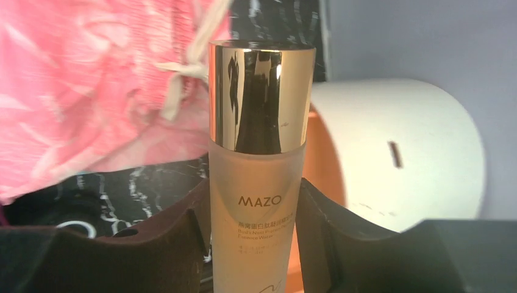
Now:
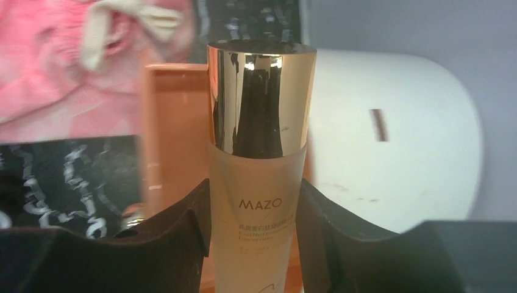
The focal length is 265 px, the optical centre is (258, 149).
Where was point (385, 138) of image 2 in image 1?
[400, 165]
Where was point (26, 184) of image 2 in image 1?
[101, 198]
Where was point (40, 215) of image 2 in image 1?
[111, 224]
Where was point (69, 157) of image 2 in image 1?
[132, 175]
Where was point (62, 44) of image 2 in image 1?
[144, 100]
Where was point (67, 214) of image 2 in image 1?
[131, 222]
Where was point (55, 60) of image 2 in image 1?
[136, 110]
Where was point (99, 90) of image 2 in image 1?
[164, 127]
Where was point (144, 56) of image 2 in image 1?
[204, 103]
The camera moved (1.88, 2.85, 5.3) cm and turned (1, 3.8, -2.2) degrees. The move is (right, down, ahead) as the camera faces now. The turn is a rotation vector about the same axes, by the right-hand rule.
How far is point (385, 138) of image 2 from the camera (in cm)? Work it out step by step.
Match in image 1: (400, 165)
Lens distortion: small
Without the rotation = (400, 165) rotated by (-1, -3.8, 2.2) degrees = (378, 174)
Parallax in y = 174 − 138 = 36 px
Pixels from centre = 174 − 149 = 25 px
Depth = (focal length × move down − pixels from centre × move ahead) ÷ parallax = (265 × 2.85 − 25 × 5.3) ÷ 36 = (755.25 − 132.5) ÷ 36 = 622.75 ÷ 36 = 17.3 cm
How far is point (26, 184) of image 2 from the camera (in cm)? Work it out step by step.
Match in image 1: (101, 198)
Lens distortion: small
Without the rotation = (101, 198) rotated by (-1, -3.8, 2.2) degrees = (74, 198)
Parallax in x = 74 − 26 = 48 px
Pixels from centre = 74 − 258 = -184 px
Depth = (focal length × move right − pixels from centre × move ahead) ÷ parallax = (265 × 1.88 − (-184) × 5.3) ÷ 48 = (498.2 − (-975.2)) ÷ 48 = 1473.4 ÷ 48 = 30.7 cm
